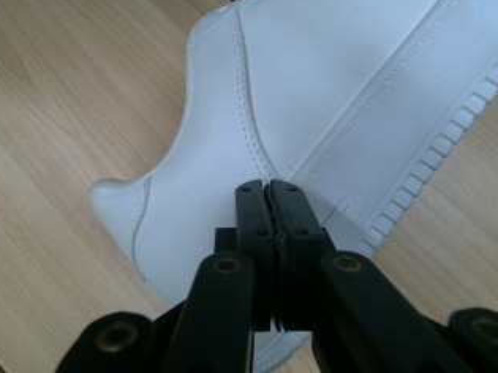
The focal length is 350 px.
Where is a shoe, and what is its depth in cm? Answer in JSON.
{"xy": [343, 84], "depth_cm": 9.5}
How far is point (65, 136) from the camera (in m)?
0.207
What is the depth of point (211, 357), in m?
0.048
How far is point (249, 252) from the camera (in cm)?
7.5
